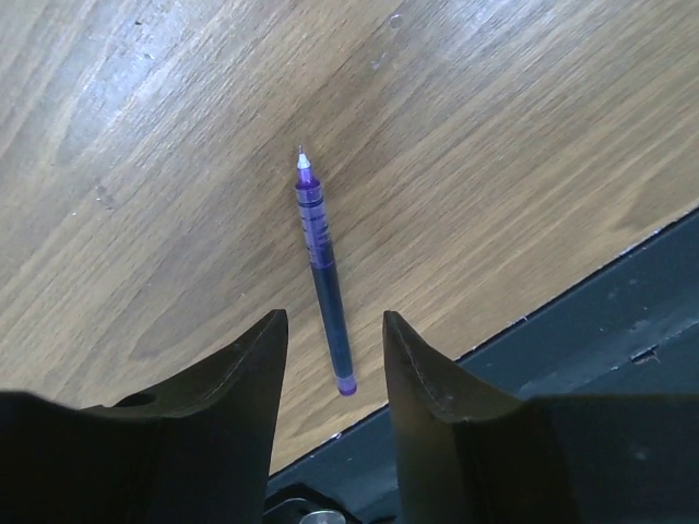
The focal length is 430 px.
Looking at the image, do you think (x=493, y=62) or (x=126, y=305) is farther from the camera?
(x=126, y=305)

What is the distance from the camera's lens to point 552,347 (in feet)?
0.706

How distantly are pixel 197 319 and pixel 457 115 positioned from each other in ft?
0.434

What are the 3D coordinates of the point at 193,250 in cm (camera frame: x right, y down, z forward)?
(-6.1, -0.6, 16.5)

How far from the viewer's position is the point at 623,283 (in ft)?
0.644

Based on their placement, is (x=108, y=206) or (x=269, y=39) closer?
(x=269, y=39)

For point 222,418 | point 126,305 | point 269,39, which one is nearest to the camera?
point 222,418

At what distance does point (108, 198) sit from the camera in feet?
0.493

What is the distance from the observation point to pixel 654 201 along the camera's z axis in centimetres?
17.3

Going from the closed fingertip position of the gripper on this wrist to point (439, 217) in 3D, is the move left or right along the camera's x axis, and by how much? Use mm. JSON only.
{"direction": "right", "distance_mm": 41}

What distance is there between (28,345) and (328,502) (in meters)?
0.199

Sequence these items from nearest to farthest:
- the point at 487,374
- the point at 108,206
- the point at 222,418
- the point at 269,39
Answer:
the point at 222,418, the point at 269,39, the point at 108,206, the point at 487,374

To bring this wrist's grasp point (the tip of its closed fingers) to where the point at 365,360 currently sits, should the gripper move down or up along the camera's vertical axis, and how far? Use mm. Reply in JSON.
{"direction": "down", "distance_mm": 26}

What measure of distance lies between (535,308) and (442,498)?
0.513 feet

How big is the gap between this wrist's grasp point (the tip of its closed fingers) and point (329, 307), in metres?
0.030

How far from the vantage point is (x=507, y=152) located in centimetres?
15.6

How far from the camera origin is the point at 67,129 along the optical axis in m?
0.136

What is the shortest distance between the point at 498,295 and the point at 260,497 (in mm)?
132

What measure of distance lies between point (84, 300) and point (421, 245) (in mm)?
139

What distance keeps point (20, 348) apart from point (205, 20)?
15.8cm

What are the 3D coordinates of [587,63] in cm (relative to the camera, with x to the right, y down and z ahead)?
(7.8, -6.8, 14.1)

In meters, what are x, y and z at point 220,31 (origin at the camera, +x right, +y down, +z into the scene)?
(-0.039, -0.070, 0.126)

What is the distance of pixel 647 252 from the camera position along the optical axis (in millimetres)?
188

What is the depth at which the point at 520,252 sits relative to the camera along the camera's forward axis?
0.593 feet

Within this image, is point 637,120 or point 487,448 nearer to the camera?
point 487,448

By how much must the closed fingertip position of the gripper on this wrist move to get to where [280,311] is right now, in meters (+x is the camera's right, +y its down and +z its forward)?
(-0.019, -0.003, 0.001)

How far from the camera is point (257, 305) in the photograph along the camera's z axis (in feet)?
0.598
